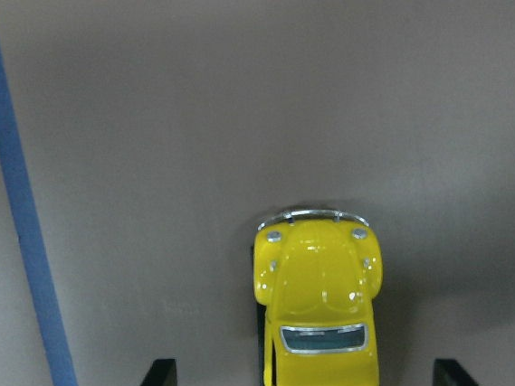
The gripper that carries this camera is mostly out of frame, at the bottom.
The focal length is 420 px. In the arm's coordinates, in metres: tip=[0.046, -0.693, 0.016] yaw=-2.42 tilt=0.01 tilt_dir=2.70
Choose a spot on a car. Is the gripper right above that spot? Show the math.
Car: at (316, 257)
Where the gripper would land: (301, 368)
Error right in the picture ≈ 0.004 m
Error up in the picture ≈ 0.044 m
Picture right, in the arm's axes = (cos(yaw), sin(yaw)) = (cos(-2.42), sin(-2.42)) = (-0.751, -0.661)
Picture up, in the arm's axes = (-sin(yaw), cos(yaw)) = (0.661, -0.751)
Move = error right × picture right + error up × picture up = 0.004 × (-0.751, -0.661) + 0.044 × (0.661, -0.751) = (0.026, -0.036) m
New position = tip + move = (0.046, -0.693) + (0.026, -0.036) = (0.072, -0.729) m
Distance to move = √(0.026² + (-0.036)²) = 0.044 m
Lined up (within 0.02 m)? 0.044 ≥ 0.02, so no
